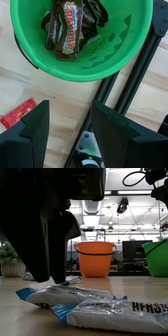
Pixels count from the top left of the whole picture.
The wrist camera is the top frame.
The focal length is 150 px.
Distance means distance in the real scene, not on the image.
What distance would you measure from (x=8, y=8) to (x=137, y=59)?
284 millimetres

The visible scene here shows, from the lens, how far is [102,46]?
0.271m

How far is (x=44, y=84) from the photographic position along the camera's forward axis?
12.36 inches

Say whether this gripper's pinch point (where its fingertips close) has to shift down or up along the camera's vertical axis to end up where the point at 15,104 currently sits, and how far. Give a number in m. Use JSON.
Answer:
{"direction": "down", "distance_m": 0.026}

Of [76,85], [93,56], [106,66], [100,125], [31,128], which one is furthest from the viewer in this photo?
[76,85]

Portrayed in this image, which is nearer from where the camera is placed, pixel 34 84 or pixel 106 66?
pixel 106 66

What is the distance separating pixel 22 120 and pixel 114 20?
0.771ft

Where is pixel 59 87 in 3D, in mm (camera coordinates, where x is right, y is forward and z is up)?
(-52, 324, -7)

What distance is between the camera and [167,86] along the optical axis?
382 millimetres

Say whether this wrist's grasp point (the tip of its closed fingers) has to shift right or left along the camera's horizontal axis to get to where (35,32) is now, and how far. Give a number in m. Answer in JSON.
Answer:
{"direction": "left", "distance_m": 0.079}

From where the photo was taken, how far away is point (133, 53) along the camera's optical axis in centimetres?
20.3

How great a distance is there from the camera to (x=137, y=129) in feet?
0.233

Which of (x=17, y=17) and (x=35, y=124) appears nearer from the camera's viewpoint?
(x=35, y=124)

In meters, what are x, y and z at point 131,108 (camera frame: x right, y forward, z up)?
(0.108, 0.371, -0.057)

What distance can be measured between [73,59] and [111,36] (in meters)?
0.073

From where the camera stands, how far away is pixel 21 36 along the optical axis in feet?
0.542

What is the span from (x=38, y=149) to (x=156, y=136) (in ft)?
0.164

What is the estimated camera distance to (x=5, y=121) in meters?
0.303

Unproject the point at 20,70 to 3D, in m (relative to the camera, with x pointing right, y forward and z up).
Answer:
(-0.130, 0.297, 0.027)

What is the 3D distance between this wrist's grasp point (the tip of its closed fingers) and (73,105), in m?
0.232

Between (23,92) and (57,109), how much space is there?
8.5cm

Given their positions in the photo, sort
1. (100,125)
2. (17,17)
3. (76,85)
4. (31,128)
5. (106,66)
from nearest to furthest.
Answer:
(31,128), (100,125), (17,17), (106,66), (76,85)

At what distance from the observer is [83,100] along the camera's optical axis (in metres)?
0.342

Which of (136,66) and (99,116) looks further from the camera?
(136,66)

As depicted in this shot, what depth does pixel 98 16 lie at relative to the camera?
0.871 ft

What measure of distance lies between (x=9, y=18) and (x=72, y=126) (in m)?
0.263

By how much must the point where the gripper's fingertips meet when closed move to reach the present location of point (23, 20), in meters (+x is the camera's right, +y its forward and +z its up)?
(-0.070, 0.074, 0.099)
